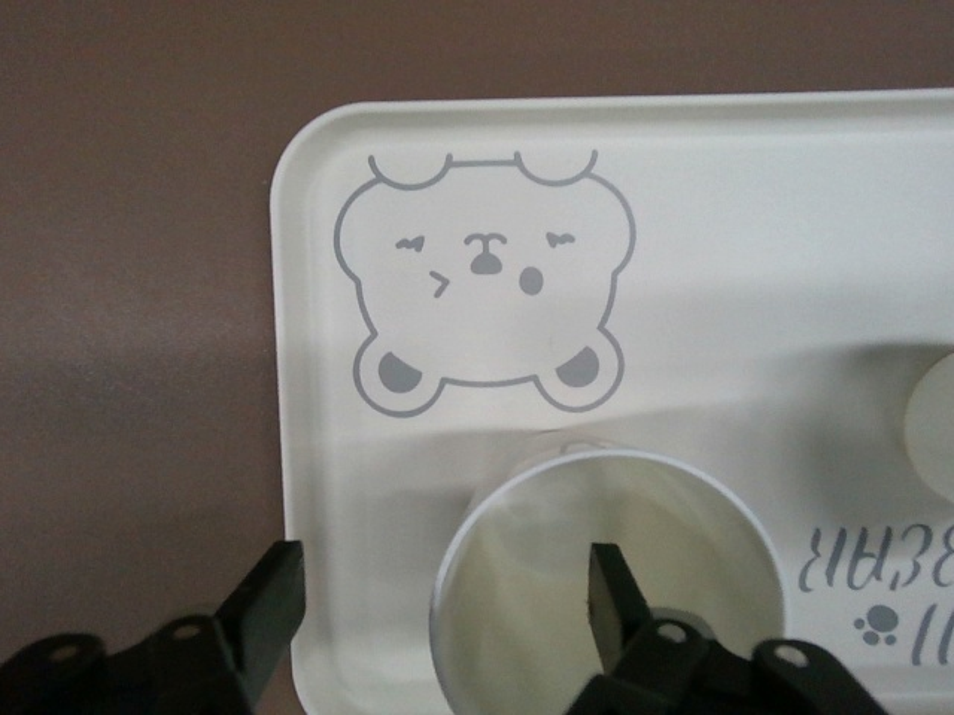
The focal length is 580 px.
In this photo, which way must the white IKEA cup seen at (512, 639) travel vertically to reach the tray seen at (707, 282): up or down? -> Up
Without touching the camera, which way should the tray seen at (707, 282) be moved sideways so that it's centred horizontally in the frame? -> Left
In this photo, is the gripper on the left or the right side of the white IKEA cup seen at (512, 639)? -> Left
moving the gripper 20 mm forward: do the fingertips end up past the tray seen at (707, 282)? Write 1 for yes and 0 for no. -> 0
